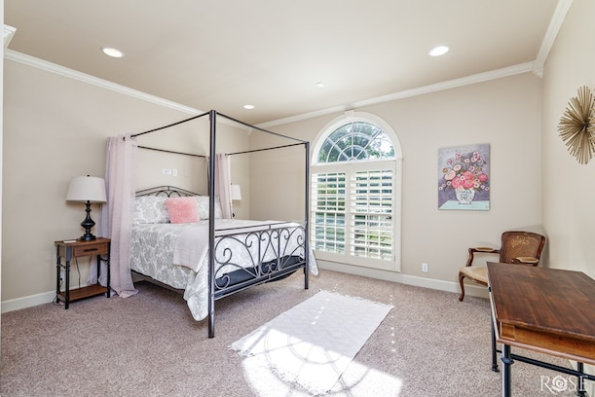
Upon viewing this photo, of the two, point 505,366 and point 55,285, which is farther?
point 55,285

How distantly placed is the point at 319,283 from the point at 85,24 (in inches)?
148

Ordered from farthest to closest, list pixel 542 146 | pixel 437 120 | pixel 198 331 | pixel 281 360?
pixel 437 120, pixel 542 146, pixel 198 331, pixel 281 360

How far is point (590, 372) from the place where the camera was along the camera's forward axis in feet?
5.83

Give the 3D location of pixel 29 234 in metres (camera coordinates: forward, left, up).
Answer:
(2.94, 2.89, -0.38)

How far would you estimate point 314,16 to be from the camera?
2.28 m

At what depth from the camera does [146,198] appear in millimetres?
3693

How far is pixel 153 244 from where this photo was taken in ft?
9.85

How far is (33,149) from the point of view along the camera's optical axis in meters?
2.96

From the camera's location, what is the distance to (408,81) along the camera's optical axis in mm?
3528

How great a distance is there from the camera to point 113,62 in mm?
3031

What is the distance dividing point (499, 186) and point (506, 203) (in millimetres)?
215

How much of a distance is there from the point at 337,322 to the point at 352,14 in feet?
8.87

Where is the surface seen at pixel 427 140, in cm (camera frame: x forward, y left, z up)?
(372, -173, 77)

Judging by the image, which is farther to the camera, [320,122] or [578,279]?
[320,122]

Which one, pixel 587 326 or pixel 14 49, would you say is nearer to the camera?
pixel 587 326

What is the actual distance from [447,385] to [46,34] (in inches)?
168

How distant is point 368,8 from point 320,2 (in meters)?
0.39

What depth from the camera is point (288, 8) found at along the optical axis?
2.19 metres

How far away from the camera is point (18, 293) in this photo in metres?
2.87

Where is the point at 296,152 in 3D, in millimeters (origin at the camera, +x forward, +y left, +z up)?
(4994, 21, 834)

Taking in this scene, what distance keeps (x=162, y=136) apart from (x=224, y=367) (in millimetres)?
3439

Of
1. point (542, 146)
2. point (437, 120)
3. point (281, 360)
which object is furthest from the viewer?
point (437, 120)
